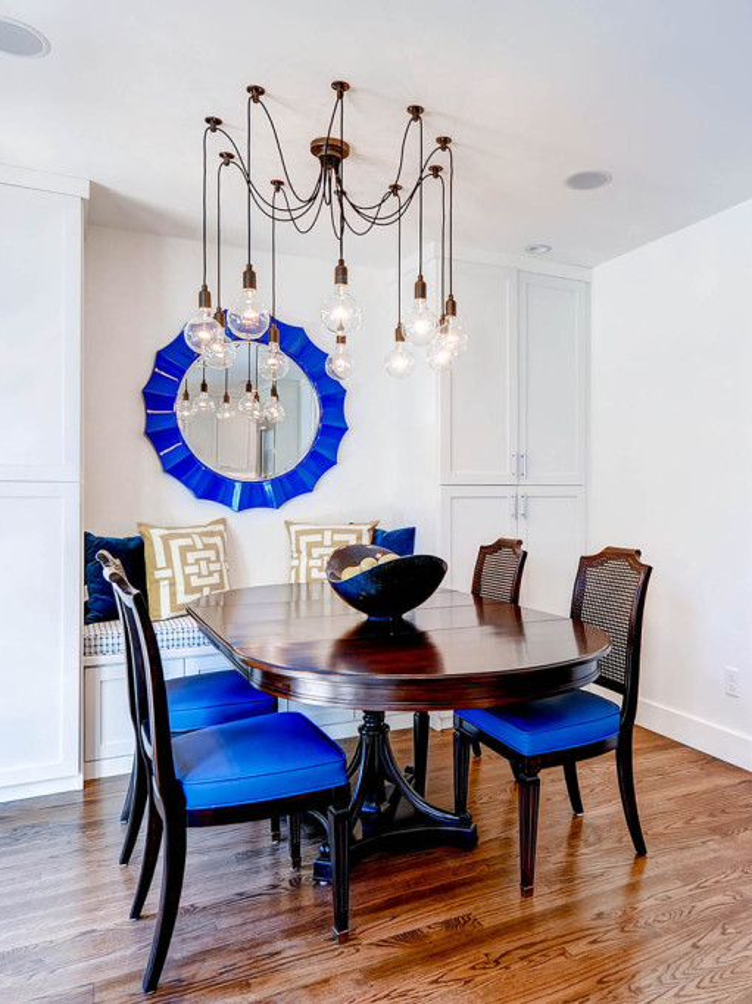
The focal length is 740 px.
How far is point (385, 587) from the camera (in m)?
2.186
